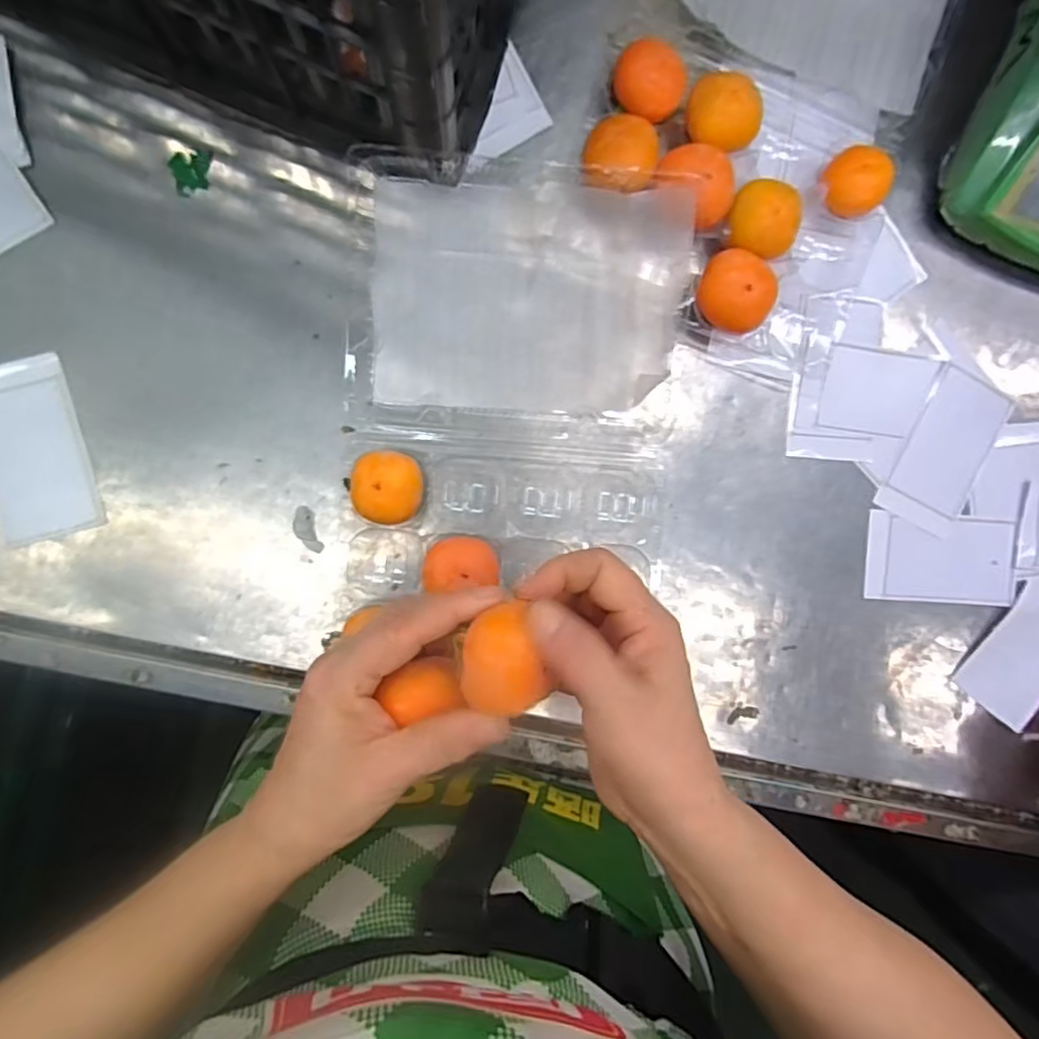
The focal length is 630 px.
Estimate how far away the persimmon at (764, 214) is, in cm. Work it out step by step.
Endpoints: (765, 178), (765, 260)
Real size: about 5.7 cm
Size in pixels = 260 - 178 = 82 px
Distance = focal length * real size / size in pixels = 630 * 5.7 / 82 = 43.8 cm
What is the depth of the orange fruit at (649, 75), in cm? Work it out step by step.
Endpoints: (652, 37), (652, 123)
Real size: about 5.9 cm
Size in pixels = 123 - 37 = 86 px
Distance = focal length * real size / size in pixels = 630 * 5.9 / 86 = 43.2 cm
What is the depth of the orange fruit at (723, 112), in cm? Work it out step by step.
Endpoints: (725, 70), (725, 153)
Real size: about 5.6 cm
Size in pixels = 153 - 70 = 83 px
Distance = focal length * real size / size in pixels = 630 * 5.6 / 83 = 42.5 cm
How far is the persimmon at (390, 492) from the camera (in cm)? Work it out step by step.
Endpoints: (347, 488), (425, 488)
Real size: about 5.4 cm
Size in pixels = 425 - 347 = 78 px
Distance = focal length * real size / size in pixels = 630 * 5.4 / 78 = 43.6 cm
